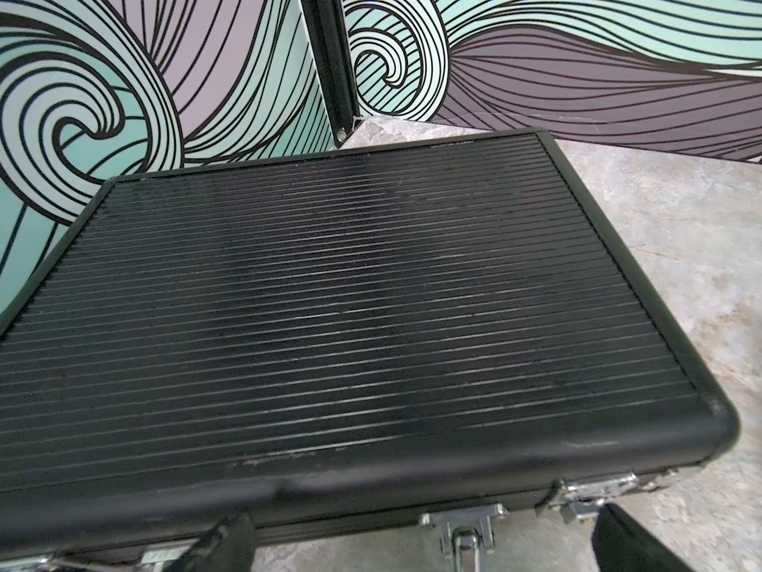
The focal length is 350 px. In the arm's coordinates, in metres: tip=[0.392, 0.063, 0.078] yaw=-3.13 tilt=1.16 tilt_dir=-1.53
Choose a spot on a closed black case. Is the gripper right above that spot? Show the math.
Closed black case: pixel (310, 323)
Spot straight below the gripper: (430, 537)
Gap right in the picture ~ -0.051 m
Gap up in the picture ~ 0.076 m
Picture right, in the arm's axes = (cos(yaw), sin(yaw)) = (cos(-3.13), sin(-3.13)) = (-1.000, -0.012)
Picture up, in the arm's axes = (-sin(yaw), cos(yaw)) = (0.012, -1.000)
Move = gap right * picture right + gap up * picture up = -0.051 * (-1.000, -0.012) + 0.076 * (0.012, -1.000) = (0.052, -0.075) m
Goal = tip + move = (0.392, 0.063) + (0.052, -0.075) = (0.444, -0.012) m
Distance to move = sqrt(0.052**2 + (-0.075)**2) = 0.091 m
Lined up (within 0.02 m)? 0.091 >= 0.02, so no
